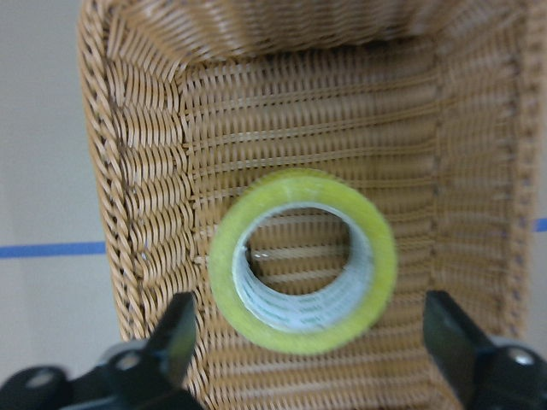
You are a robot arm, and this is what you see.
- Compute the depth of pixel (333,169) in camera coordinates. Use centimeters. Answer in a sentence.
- From the viewpoint of this photo, pixel (333,169) is 27.4 cm away.
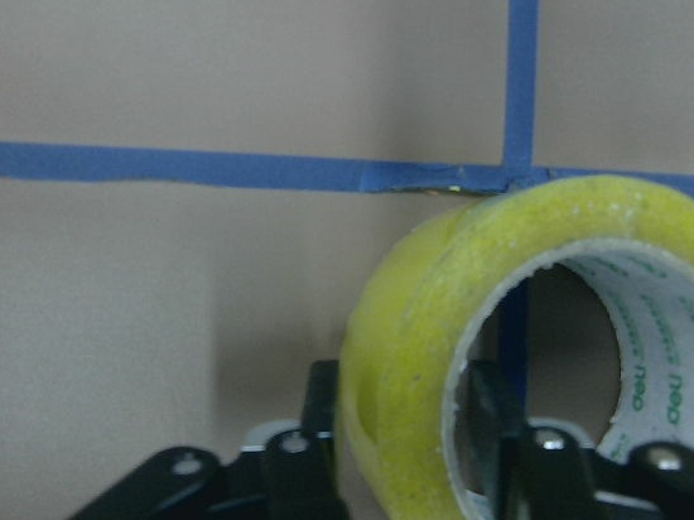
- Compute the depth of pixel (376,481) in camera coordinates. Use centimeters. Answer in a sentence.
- From the viewpoint of this photo, pixel (376,481) is 13.6 cm away.
